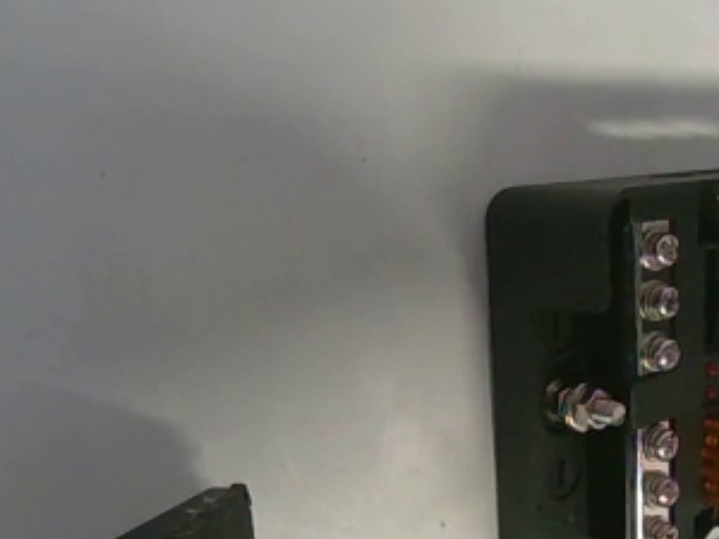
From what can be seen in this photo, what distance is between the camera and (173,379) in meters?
0.154

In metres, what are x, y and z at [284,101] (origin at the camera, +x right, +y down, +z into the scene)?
(-0.012, -0.027, 0.161)

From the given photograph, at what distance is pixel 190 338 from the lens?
155mm

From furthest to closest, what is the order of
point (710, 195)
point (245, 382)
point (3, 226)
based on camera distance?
point (710, 195), point (245, 382), point (3, 226)

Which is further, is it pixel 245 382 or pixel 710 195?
pixel 710 195

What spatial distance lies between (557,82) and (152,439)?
0.341 feet

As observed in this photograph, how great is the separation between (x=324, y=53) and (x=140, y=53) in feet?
0.100

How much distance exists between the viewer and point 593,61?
7.68 inches

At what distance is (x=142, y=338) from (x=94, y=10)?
48mm

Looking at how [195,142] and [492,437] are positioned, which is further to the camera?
[492,437]

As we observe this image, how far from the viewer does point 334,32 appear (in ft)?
0.539

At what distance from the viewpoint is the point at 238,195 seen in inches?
6.21

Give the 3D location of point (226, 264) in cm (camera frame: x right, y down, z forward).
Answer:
(-2.1, 0.0, 15.8)

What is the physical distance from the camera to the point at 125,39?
147 mm

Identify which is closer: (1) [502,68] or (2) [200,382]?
(2) [200,382]

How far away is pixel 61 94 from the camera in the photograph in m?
0.144

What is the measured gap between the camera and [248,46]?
157 mm

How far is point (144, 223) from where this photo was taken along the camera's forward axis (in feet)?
0.494

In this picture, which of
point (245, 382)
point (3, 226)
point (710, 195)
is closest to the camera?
point (3, 226)

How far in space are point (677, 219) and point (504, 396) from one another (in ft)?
0.160

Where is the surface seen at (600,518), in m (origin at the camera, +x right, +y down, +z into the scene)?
(0.048, 0.049, 0.178)

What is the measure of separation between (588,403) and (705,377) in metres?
0.032
